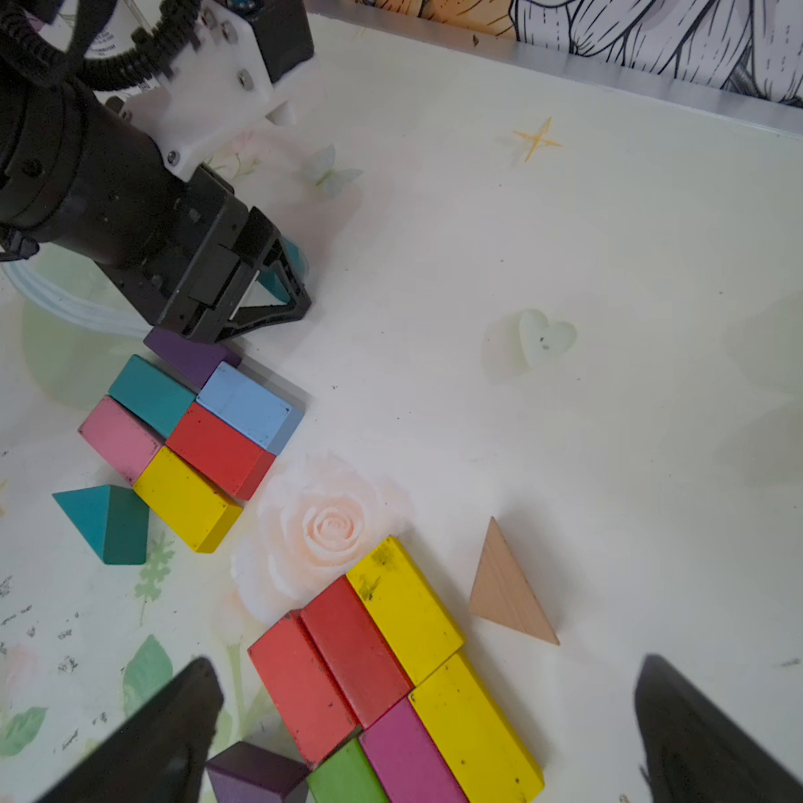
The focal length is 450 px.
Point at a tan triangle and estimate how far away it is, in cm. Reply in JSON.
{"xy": [501, 600], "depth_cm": 19.8}
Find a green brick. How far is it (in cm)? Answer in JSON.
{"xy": [350, 762], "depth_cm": 20.3}
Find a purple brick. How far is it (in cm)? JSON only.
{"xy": [193, 358], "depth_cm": 27.9}
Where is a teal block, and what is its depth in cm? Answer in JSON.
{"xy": [104, 511], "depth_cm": 24.8}
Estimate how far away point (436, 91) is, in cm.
32.5
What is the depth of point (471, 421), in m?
0.25
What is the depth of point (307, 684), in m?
0.21
